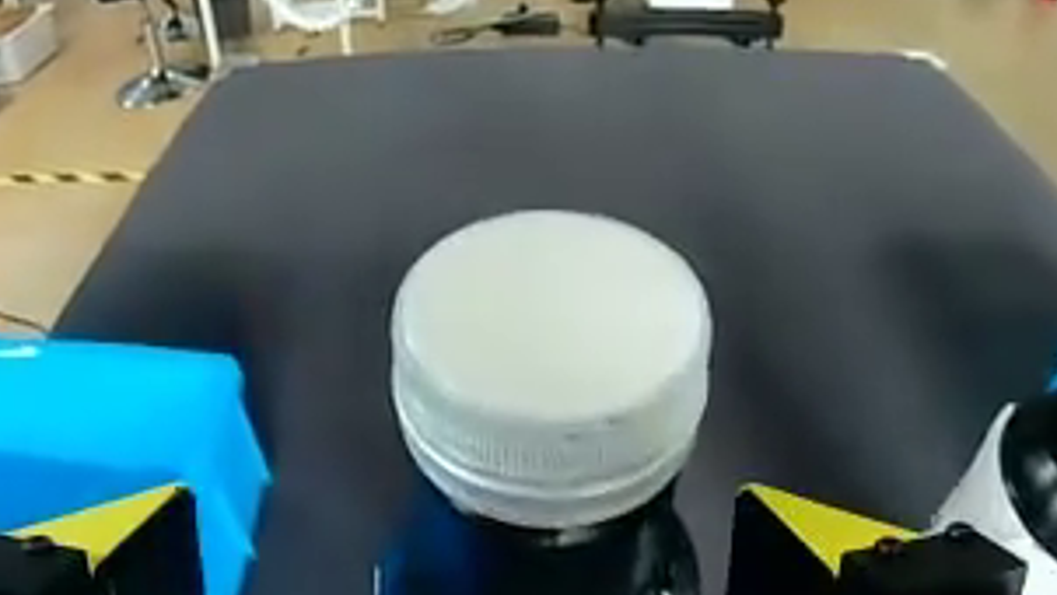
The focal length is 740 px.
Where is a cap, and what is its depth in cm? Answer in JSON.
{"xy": [551, 330], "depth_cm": 8.8}
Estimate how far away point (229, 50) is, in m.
2.59
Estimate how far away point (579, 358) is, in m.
0.09
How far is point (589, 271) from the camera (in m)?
0.10
